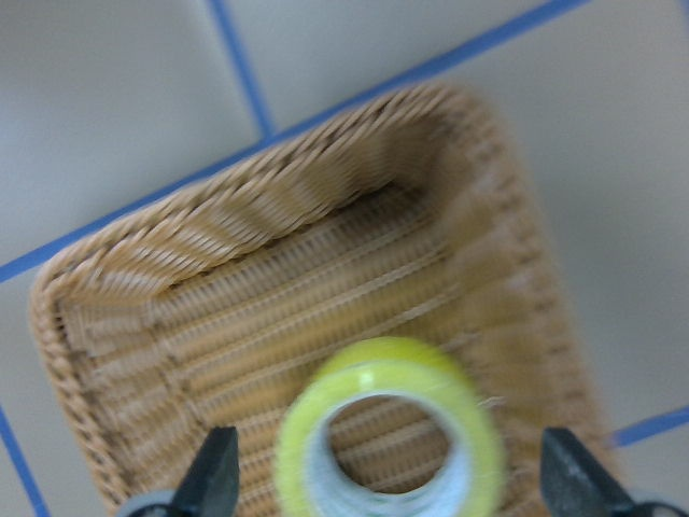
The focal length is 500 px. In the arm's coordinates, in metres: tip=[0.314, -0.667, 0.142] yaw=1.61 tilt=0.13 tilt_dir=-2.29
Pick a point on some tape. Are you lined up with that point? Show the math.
Tape: pixel (395, 366)
Spot straight below the gripper: (391, 374)
Error right in the picture ≈ 0.002 m
Error up in the picture ≈ 0.003 m
Picture right, in the arm's axes = (cos(yaw), sin(yaw)) = (cos(1.61), sin(1.61)) = (-0.039, 0.999)
Picture up, in the arm's axes = (-sin(yaw), cos(yaw)) = (-0.999, -0.039)
Move = error right × picture right + error up × picture up = 0.002 × (-0.039, 0.999) + 0.003 × (-0.999, -0.039) = (-0.003, 0.002) m
New position = tip + move = (0.314, -0.667) + (-0.003, 0.002) = (0.311, -0.665) m
Length of the move = √((-0.003)² + 0.002²) = 0.004 m
Lined up (within 0.02 m)? 0.004 < 0.02, so yes
